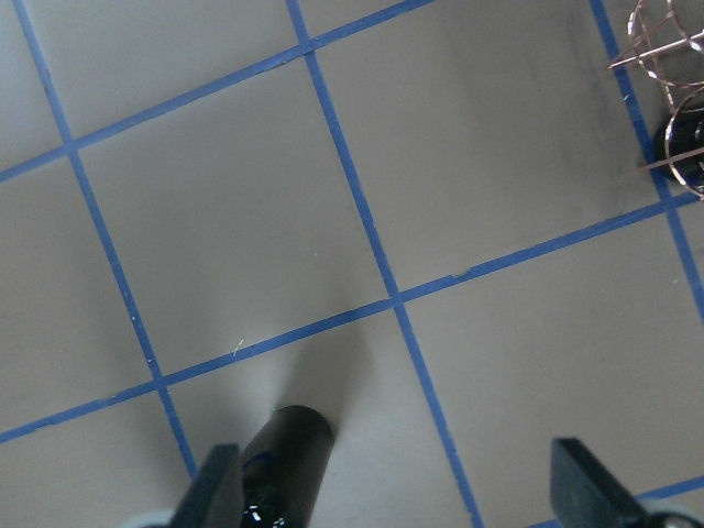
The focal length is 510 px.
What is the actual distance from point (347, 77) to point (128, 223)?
245 mm

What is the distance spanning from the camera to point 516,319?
1.467ft

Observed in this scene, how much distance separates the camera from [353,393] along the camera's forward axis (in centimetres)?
46.7

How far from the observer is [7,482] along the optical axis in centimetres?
51.0

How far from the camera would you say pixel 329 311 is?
18.29 inches

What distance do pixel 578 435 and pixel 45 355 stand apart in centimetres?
50.7

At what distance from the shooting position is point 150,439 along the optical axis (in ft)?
1.61

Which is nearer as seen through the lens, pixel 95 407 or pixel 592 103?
pixel 592 103

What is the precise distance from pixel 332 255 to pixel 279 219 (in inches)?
2.31

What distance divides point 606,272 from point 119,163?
45.1 centimetres

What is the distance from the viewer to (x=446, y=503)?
0.46 meters

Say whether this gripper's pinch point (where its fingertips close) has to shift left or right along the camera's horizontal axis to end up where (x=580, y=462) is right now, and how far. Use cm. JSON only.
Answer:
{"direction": "right", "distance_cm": 4.5}

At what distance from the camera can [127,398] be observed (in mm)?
491

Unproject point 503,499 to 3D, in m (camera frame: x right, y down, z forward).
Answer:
(0.131, 0.216, 0.458)

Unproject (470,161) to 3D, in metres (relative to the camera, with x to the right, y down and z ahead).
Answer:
(0.097, -0.087, 0.443)

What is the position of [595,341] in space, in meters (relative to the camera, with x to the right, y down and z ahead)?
(0.206, 0.070, 0.441)

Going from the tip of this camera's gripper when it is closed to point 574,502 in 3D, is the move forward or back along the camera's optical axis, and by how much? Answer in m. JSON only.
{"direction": "back", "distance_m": 0.030}

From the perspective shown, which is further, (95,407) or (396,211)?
(95,407)

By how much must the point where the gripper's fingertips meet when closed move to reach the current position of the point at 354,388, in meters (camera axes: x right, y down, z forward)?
(-0.014, 0.058, 0.307)

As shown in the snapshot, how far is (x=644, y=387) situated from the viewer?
439 millimetres

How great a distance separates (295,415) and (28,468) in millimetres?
292

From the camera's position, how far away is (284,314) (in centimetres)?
46.9

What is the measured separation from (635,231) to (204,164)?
0.39m

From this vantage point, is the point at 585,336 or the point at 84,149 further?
the point at 84,149

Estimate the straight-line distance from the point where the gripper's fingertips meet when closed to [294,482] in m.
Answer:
0.21
